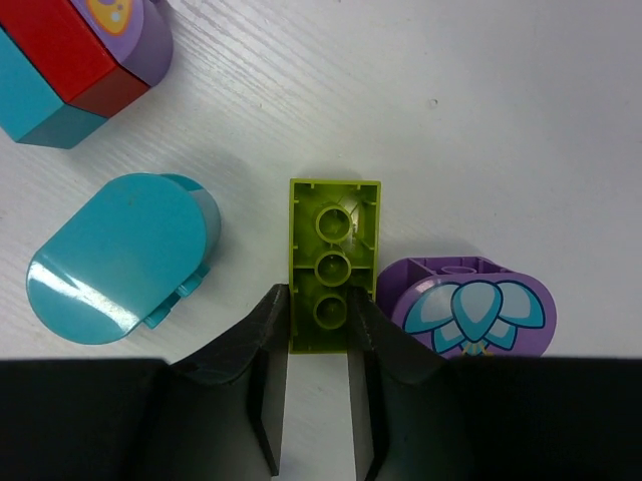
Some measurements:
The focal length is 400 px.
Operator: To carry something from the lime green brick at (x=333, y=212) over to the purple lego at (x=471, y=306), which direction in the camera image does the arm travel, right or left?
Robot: Right.
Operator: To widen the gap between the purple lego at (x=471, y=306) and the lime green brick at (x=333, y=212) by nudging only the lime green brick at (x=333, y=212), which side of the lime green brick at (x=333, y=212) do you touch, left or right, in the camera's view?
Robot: Right.
